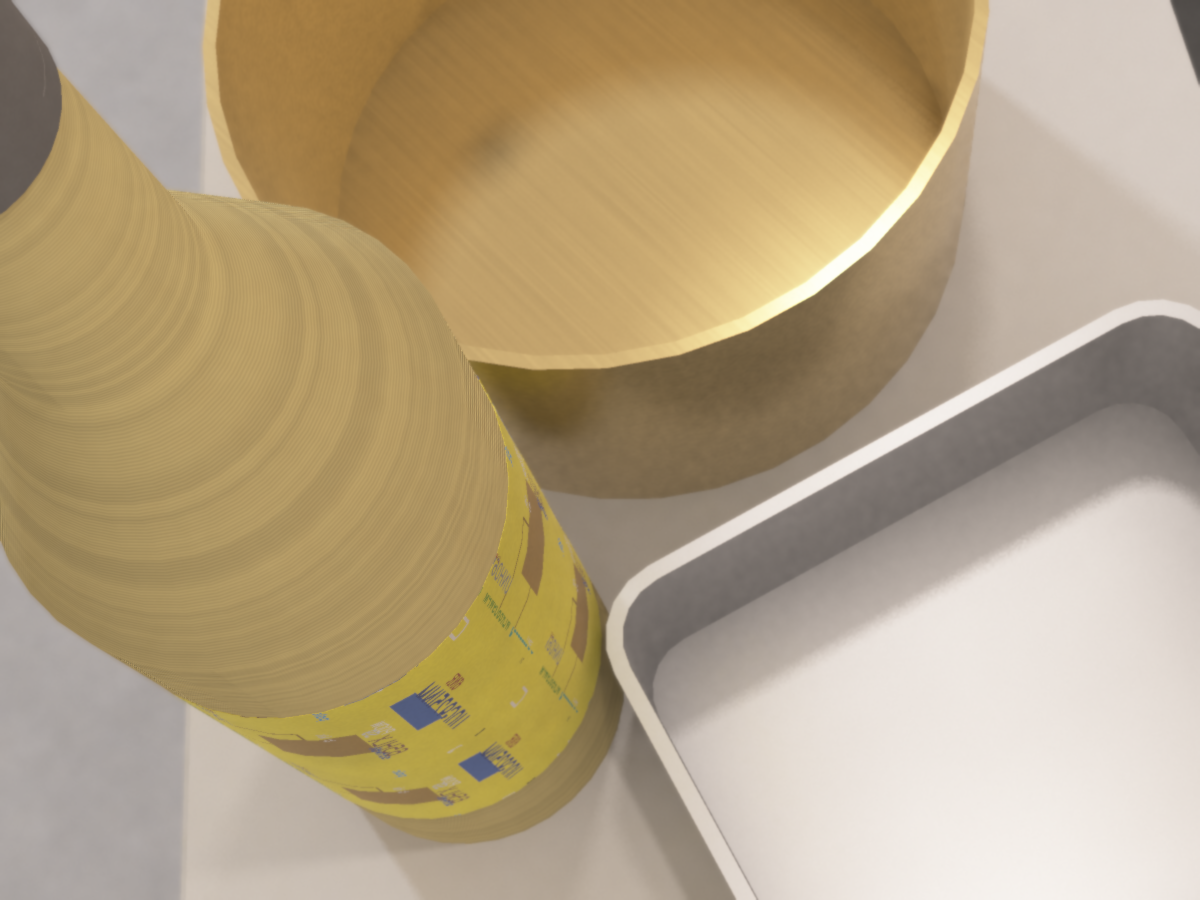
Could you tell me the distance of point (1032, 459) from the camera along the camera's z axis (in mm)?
474

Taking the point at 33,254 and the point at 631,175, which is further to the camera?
the point at 631,175

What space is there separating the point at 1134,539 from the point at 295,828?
20.9 cm

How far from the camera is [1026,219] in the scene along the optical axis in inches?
19.58

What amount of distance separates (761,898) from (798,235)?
16.4 cm

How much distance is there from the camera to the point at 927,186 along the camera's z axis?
0.403 meters

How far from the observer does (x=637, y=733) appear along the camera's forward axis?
1.540 ft

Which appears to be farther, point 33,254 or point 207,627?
point 207,627

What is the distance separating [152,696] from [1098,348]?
1.124 meters

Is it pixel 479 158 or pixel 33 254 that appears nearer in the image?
pixel 33 254

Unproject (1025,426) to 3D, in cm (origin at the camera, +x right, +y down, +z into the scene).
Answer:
(9.8, -0.5, 45.7)

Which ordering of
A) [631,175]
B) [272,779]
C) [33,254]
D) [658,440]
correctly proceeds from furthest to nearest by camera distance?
1. [631,175]
2. [272,779]
3. [658,440]
4. [33,254]

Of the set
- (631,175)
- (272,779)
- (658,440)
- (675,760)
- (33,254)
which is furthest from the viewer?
(631,175)

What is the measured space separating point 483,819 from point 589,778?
0.115 ft

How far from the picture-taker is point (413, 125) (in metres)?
0.526

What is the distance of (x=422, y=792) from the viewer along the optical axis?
15.74 inches

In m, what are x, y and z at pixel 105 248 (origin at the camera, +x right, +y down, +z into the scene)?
(-0.056, -0.023, 0.227)

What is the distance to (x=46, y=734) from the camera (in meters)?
1.451

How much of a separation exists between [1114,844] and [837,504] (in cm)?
9.8

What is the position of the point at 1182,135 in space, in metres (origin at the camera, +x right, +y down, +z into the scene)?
(0.146, -0.079, 0.499)

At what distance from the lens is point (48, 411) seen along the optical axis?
0.832ft

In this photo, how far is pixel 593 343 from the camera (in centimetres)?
49.9

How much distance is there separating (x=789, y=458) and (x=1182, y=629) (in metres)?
0.100
